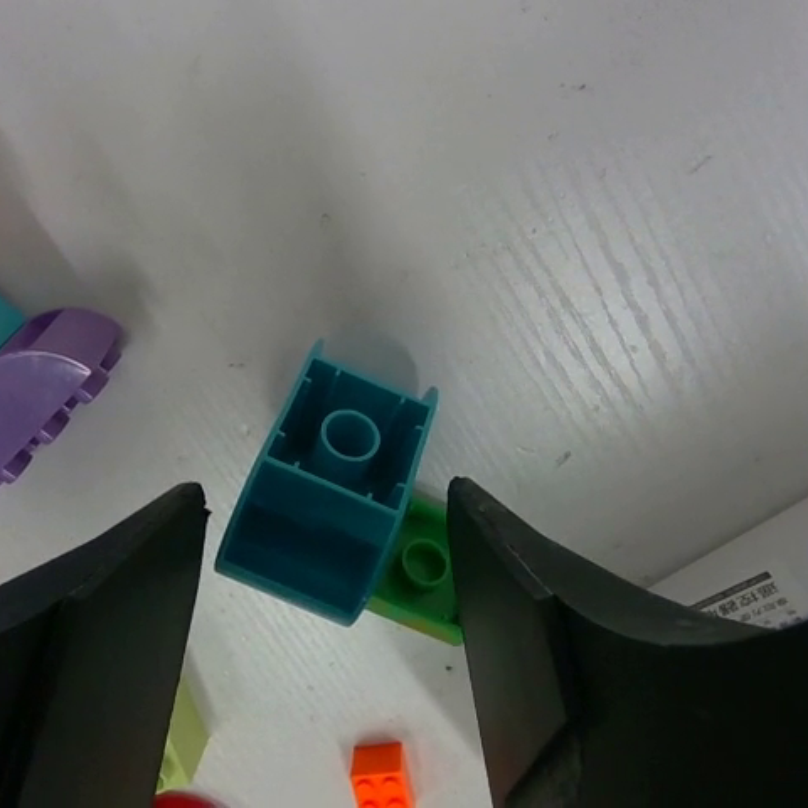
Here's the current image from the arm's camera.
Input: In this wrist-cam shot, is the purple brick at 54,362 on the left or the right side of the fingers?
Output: The purple brick at 54,362? left.
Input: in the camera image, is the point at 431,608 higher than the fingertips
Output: No.
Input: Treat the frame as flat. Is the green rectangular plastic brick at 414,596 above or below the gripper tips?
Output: In the frame, the green rectangular plastic brick at 414,596 is below the gripper tips.
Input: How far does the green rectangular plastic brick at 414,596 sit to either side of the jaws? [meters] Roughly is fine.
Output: Close to 0.02 meters right.
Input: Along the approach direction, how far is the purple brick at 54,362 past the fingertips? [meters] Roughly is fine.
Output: The purple brick at 54,362 is 0.03 meters ahead.
